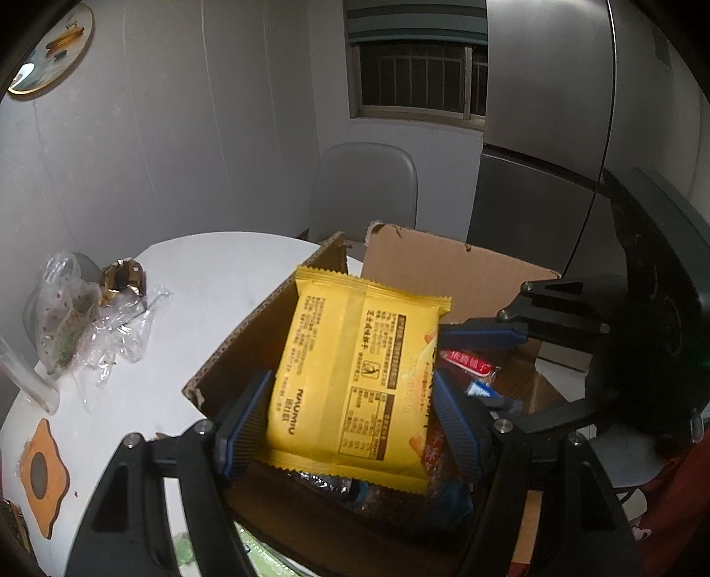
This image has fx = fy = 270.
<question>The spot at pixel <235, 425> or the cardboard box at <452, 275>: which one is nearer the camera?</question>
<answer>spot at pixel <235, 425></answer>
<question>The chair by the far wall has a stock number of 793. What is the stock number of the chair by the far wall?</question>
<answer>The chair's stock number is 793.</answer>
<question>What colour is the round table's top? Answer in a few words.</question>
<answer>It is white.</answer>
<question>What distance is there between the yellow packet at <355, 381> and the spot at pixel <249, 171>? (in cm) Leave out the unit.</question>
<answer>148.3</answer>
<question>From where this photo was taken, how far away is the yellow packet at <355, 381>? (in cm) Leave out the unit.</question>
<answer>11.0</answer>
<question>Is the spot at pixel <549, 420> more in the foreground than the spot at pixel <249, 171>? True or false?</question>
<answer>true</answer>
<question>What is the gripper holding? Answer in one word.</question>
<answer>Packet</answer>
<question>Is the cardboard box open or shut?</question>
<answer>The cardboard box is open.</answer>
